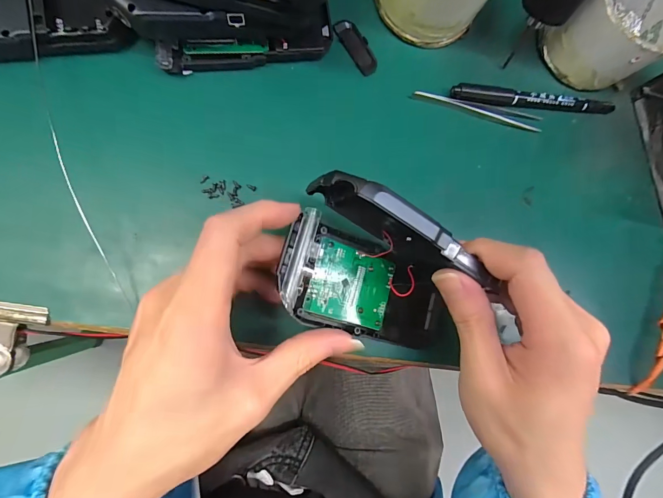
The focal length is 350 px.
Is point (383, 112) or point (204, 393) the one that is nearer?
point (204, 393)

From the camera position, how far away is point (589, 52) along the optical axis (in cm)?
25.7

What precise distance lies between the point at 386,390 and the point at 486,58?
1.060 ft

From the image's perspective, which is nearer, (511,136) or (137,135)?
(137,135)

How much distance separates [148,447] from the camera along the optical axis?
15.5cm

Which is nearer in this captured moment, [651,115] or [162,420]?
[162,420]

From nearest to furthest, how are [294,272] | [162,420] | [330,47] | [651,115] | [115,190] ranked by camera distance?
[162,420] < [294,272] < [115,190] < [330,47] < [651,115]

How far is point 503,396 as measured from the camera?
0.18 m

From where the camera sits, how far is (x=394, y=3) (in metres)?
0.25

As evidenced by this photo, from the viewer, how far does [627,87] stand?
29.1cm

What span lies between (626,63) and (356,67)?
19.2 cm

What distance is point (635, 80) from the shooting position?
290 mm

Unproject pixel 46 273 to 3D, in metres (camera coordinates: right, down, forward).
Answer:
(-0.244, 0.021, 0.301)

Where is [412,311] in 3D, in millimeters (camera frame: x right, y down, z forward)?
(56, 43, 243)

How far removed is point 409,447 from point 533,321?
0.27 metres

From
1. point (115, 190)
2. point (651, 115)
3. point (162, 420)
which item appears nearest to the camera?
point (162, 420)

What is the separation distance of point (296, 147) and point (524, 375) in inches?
8.15

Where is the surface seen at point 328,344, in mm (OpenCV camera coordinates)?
(-2, 52, 191)

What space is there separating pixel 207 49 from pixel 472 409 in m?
0.28

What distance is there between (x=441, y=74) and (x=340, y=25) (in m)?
0.08

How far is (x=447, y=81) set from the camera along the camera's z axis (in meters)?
0.27

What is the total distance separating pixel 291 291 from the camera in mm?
191

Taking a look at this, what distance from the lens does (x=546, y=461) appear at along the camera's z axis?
0.18 m
